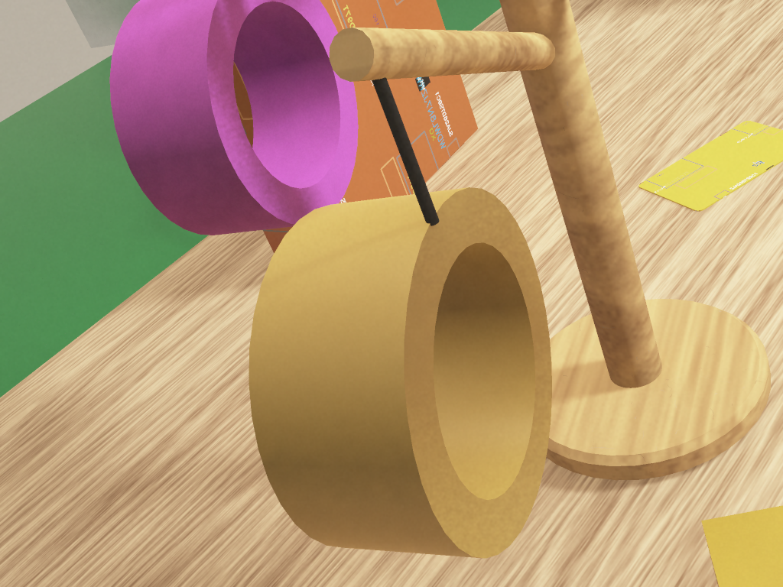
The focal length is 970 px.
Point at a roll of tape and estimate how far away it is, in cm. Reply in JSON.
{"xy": [377, 375], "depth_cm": 24.4}
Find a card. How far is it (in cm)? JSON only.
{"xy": [719, 167], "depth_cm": 56.0}
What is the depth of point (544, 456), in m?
0.324
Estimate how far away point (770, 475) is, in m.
0.369
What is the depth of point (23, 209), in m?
3.531
